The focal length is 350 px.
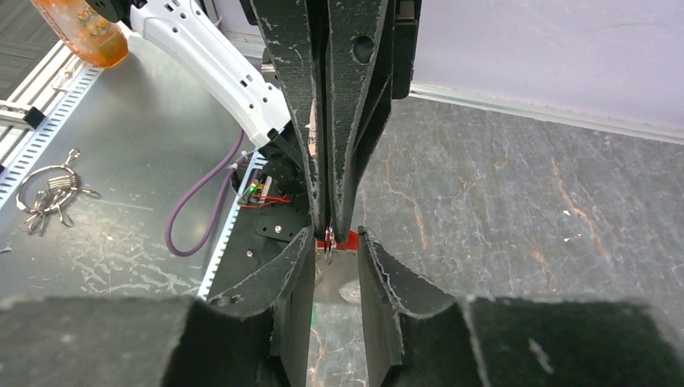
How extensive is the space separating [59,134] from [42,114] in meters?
0.050

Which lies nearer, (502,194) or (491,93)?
(502,194)

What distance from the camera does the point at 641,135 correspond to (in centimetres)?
62.0

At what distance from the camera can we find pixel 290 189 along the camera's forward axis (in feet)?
1.659

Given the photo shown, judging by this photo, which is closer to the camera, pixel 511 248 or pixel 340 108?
pixel 340 108

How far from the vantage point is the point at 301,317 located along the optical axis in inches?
3.81

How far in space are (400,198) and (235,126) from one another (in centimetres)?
30.4

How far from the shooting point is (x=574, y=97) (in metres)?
0.666

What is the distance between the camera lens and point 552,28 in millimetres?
563

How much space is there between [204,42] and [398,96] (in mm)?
287

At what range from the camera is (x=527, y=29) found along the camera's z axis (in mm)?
571

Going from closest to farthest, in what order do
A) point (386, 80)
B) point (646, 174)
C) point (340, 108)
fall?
1. point (340, 108)
2. point (386, 80)
3. point (646, 174)

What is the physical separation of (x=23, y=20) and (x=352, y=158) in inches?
100.91

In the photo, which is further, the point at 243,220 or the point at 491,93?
the point at 491,93

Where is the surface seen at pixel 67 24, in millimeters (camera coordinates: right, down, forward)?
(-444, -277, 563)

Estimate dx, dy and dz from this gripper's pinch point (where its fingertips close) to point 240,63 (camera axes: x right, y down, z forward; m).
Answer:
(-0.112, -0.167, 0.249)

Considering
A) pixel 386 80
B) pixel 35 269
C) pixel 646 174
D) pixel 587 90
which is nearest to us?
pixel 386 80

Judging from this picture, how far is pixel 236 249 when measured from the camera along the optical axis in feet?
1.630

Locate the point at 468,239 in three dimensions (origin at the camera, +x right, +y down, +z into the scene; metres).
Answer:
(0.191, 0.067, 0.519)

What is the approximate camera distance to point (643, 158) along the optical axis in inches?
23.44

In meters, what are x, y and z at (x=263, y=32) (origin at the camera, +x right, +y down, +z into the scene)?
(-0.027, -0.057, 0.122)

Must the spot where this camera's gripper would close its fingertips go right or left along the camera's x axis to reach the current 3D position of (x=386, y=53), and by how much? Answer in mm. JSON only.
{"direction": "right", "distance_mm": 21}

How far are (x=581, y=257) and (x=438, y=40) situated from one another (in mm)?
427

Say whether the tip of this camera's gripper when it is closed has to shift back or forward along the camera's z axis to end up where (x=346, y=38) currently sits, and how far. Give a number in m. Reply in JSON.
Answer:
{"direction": "back", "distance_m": 0.030}

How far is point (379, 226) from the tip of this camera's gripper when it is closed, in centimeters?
38.2

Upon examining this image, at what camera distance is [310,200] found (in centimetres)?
14.8

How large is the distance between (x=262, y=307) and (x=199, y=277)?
454 millimetres
